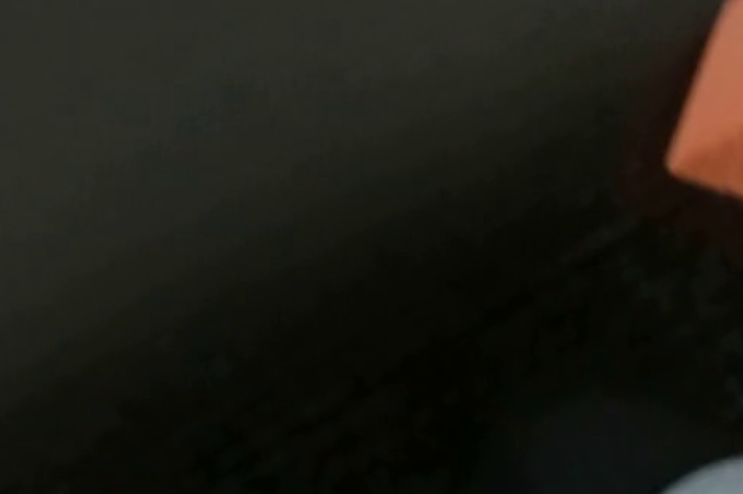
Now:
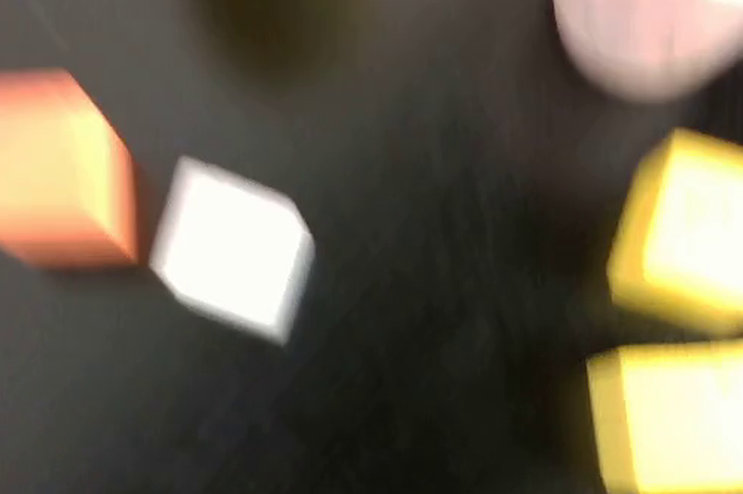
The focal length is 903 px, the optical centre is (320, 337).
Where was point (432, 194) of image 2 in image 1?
out of view
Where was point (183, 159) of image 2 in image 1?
out of view
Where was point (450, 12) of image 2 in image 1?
out of view
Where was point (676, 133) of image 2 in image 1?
out of view
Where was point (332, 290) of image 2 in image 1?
out of view
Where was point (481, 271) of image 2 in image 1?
out of view
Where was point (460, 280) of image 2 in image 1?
out of view
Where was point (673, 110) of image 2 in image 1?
out of view
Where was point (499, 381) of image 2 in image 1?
out of view
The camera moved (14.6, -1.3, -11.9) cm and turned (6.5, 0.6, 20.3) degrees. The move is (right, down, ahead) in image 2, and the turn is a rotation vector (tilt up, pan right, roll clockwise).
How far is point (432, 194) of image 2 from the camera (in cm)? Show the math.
Same point in image 1: out of view, so can't triangulate
Depth: about 30.8 cm
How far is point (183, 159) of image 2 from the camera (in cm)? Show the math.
Same point in image 1: out of view, so can't triangulate
Depth: about 31.4 cm
